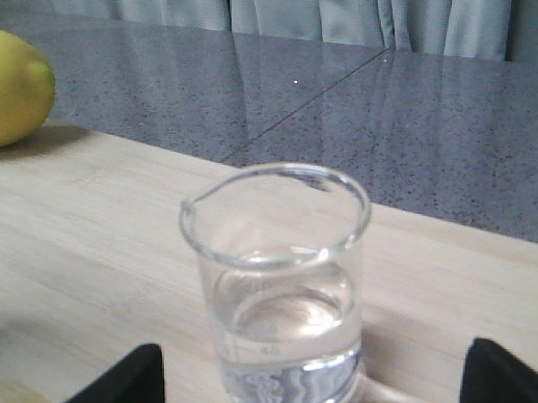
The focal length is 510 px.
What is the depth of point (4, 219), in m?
0.24
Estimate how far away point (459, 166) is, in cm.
31.3
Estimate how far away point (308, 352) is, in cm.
13.0
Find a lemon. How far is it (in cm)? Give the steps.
Location: (20, 83)
Edge pixels: (19, 37), (19, 138)
Size in pixels = 138 - 37 = 101 px
Real size: about 5.6 cm
Distance = focal length * real size / size in pixels = 510 * 5.6 / 101 = 28.3 cm
